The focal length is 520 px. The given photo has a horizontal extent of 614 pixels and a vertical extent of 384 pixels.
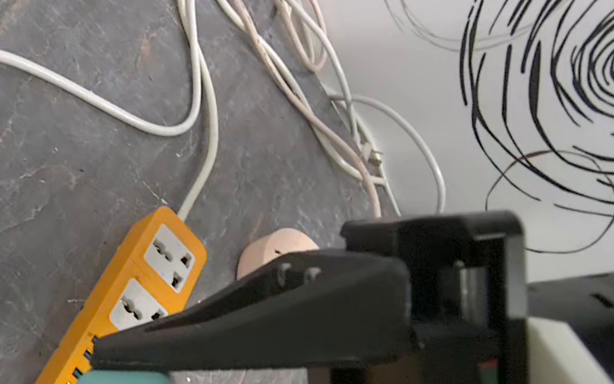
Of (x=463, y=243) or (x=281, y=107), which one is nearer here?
(x=463, y=243)

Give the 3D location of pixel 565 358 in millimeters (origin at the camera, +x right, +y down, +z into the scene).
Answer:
(51, 34, 129)

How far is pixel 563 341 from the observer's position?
13.6 centimetres

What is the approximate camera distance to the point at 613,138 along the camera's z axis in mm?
683

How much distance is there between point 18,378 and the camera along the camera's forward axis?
241 mm

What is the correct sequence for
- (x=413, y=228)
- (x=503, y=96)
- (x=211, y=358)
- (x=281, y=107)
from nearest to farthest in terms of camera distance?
(x=211, y=358) < (x=413, y=228) < (x=281, y=107) < (x=503, y=96)

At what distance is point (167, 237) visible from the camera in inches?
13.12

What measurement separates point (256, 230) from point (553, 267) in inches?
16.69

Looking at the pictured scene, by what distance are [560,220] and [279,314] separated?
656 millimetres

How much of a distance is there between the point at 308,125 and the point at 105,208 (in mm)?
314

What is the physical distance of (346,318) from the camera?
0.421 ft

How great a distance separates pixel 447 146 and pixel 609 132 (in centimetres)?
14.3

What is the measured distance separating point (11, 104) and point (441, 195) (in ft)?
1.62

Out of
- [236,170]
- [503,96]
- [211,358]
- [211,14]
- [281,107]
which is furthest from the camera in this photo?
[503,96]

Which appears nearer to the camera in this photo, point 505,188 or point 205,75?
point 205,75

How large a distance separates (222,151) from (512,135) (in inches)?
14.57

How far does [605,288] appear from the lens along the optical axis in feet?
0.59

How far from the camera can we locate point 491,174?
0.73 meters

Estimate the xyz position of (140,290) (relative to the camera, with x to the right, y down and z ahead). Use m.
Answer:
(-0.097, 0.054, 0.297)

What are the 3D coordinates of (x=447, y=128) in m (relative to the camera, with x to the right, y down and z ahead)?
(0.149, -0.063, 0.721)

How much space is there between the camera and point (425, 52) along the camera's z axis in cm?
70.2

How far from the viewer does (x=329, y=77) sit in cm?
69.0
